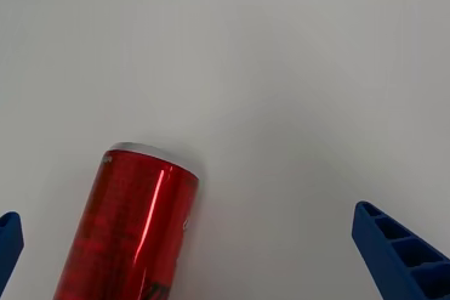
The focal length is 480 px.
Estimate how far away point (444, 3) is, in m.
0.28
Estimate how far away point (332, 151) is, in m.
0.26
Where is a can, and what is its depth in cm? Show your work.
Position in the image: (120, 269)
Edges: (69, 252), (173, 283)
Apparent span = √((173 - 69)² + (283 - 252)²) = 109 px
Actual span ≈ 5.0 cm
Distance from the camera = focal length · actual span / apparent span = 480 · 5.0 / 109 = 22.0 cm
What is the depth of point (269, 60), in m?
0.30
